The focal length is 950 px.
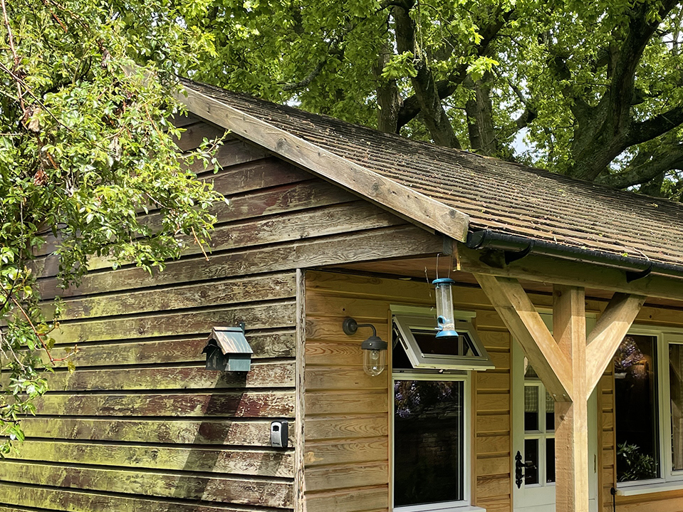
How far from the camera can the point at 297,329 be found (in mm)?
5213

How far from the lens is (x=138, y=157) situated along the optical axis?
4.75 m

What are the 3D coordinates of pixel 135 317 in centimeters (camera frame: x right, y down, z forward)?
(-136, 42, 655)

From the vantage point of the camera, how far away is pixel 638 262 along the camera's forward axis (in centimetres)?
482

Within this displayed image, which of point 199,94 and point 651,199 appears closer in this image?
point 199,94

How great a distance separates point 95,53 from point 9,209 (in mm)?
953

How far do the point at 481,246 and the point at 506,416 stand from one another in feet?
7.88

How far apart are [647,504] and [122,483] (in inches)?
154

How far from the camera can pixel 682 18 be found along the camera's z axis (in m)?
15.4

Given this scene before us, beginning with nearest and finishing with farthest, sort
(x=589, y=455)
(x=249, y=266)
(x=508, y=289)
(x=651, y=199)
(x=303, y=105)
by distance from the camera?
(x=508, y=289) → (x=249, y=266) → (x=589, y=455) → (x=651, y=199) → (x=303, y=105)

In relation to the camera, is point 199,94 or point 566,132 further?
point 566,132

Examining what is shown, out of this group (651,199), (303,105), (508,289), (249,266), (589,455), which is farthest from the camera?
(303,105)

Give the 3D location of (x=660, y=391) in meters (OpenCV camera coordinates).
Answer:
(2.59, 1.10, 7.39)

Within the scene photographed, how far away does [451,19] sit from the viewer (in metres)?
11.6

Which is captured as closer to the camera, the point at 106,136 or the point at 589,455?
the point at 106,136

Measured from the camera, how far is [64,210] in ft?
15.5

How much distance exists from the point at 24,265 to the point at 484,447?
9.61 ft

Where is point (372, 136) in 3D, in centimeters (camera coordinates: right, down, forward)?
(26, -91, 738)

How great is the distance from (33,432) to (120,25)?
3458mm

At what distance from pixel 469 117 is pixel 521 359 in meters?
8.51

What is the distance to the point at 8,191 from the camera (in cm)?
445

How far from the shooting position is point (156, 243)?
5154 millimetres

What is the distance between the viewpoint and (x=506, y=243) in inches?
165
